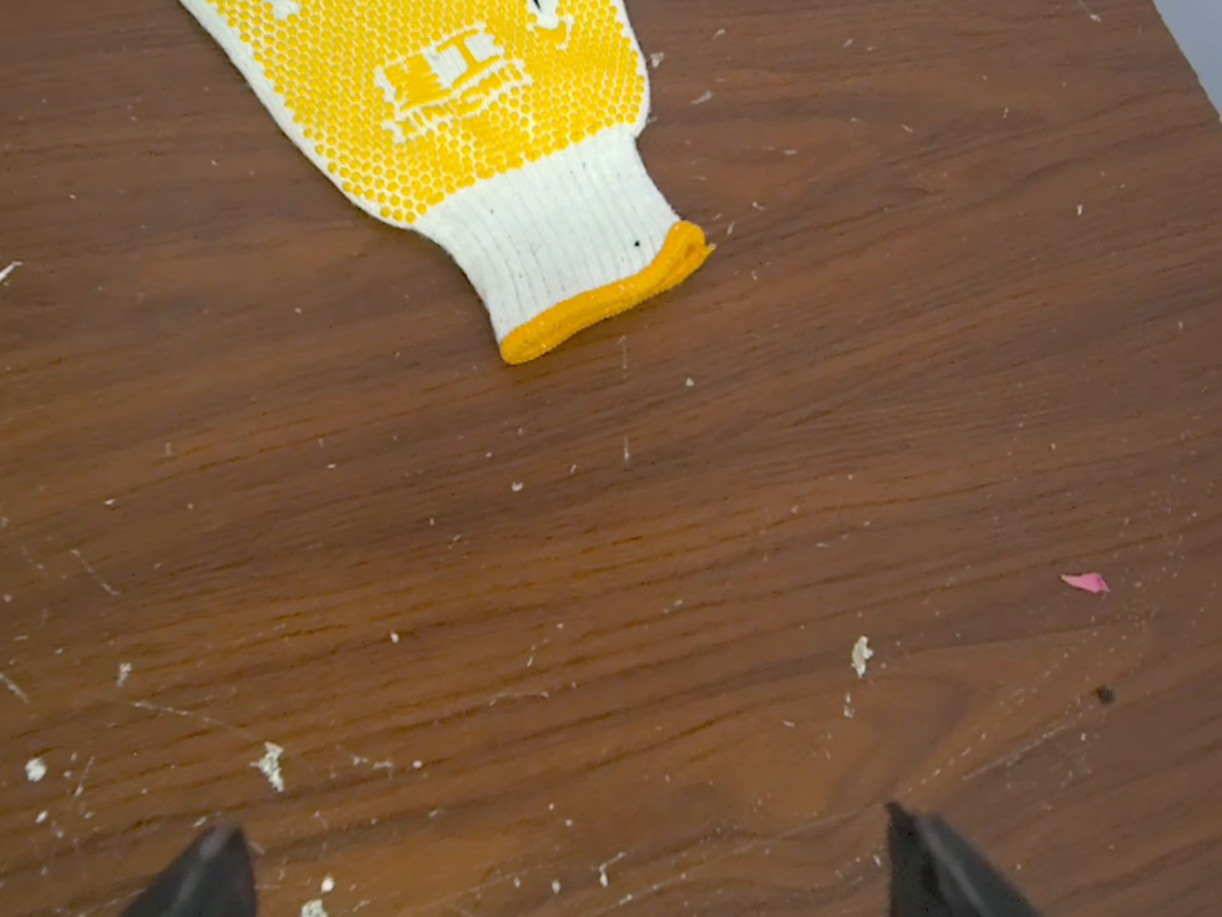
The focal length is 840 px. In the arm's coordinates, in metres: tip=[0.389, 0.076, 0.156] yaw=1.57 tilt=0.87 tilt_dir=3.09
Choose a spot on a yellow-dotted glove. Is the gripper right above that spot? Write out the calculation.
Yellow-dotted glove: at (464, 97)
Spot straight below the gripper: (519, 820)
Gap right in the picture ≈ -0.023 m
Gap up in the picture ≈ 0.207 m
Picture right, in the arm's axes = (cos(yaw), sin(yaw)) = (cos(1.57), sin(1.57)) = (0.001, 1.000)
Picture up, in the arm's axes = (-sin(yaw), cos(yaw)) = (-1.000, 0.001)
Move = gap right * picture right + gap up * picture up = -0.023 * (0.001, 1.000) + 0.207 * (-1.000, 0.001) = (-0.207, -0.023) m
New position = tip + move = (0.389, 0.076) + (-0.207, -0.023) = (0.182, 0.053) m
Length of the move = sqrt((-0.207)^2 + (-0.023)^2) = 0.208 m
Lined up (within 0.02 m)? 0.208 >= 0.02, so no
